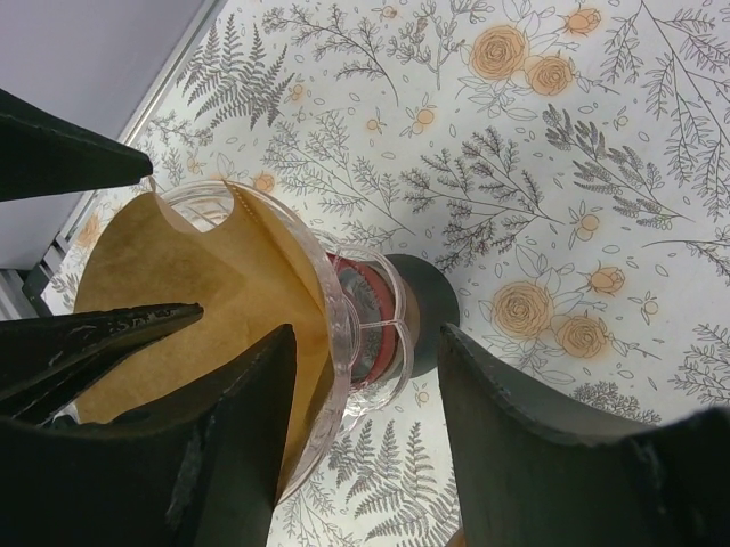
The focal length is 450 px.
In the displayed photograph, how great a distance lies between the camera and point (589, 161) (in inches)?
11.41

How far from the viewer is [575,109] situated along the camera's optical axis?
294 millimetres

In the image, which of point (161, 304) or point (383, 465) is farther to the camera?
point (383, 465)

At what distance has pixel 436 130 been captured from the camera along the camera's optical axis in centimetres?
32.9

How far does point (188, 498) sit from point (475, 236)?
0.278 m

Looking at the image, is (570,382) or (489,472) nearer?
(489,472)

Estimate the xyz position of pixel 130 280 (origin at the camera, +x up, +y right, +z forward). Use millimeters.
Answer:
(-1, -84, 156)

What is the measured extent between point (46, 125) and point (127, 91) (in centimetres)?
41.2

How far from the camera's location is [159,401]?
0.280ft

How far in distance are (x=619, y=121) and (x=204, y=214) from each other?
0.875ft

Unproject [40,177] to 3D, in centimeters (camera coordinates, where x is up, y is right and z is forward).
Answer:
(3.5, -11.4, 15.3)

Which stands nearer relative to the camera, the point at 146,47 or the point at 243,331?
the point at 243,331

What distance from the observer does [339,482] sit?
1.136 ft

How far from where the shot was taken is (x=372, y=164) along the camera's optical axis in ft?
1.139

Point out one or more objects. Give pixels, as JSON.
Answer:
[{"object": "dripper", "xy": [363, 336]}]

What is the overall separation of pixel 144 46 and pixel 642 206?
0.495 m

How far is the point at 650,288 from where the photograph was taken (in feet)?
0.899

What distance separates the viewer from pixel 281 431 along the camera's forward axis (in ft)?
0.399
